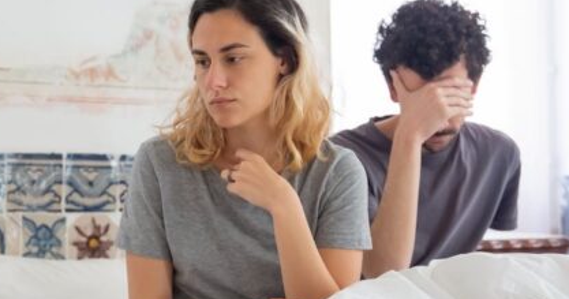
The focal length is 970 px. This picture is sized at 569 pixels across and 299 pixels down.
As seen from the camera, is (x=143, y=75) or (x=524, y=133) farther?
(x=524, y=133)

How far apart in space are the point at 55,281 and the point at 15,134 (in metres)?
0.37

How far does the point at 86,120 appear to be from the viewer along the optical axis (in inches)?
89.8

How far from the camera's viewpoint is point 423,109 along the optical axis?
1.87 meters

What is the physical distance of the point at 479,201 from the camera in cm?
203

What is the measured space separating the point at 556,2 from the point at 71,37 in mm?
1548

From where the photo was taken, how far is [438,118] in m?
1.86

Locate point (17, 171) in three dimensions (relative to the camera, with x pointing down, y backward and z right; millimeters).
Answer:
(50, -2197, -608)

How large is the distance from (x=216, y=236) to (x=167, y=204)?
0.33 feet

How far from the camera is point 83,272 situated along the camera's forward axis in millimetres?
2102

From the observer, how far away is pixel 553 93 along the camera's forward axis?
3.03m

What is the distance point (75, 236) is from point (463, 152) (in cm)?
91

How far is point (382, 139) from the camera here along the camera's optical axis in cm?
201

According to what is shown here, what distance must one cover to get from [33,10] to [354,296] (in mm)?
1337

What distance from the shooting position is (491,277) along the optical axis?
1260 mm

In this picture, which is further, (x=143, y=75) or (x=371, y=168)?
(x=143, y=75)

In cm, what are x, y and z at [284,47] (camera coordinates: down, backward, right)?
(-18, -168, 0)

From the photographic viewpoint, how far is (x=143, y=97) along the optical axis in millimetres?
2357

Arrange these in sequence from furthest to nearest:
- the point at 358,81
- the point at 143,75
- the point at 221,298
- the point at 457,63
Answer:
the point at 358,81, the point at 143,75, the point at 457,63, the point at 221,298

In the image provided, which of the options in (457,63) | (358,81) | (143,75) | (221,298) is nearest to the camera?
(221,298)

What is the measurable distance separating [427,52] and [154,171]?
0.62 m

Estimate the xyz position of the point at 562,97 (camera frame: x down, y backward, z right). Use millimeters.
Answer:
(-160, -2991, 857)
